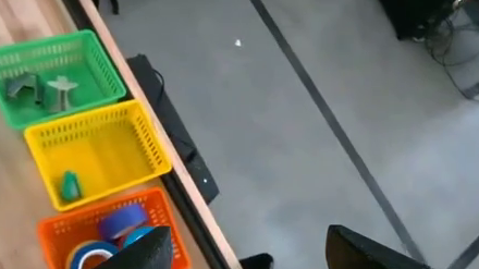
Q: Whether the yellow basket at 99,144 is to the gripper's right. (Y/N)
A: N
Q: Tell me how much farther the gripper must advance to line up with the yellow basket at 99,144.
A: 39.5 cm
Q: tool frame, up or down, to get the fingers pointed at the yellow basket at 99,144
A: down
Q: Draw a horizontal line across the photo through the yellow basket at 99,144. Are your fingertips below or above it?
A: below
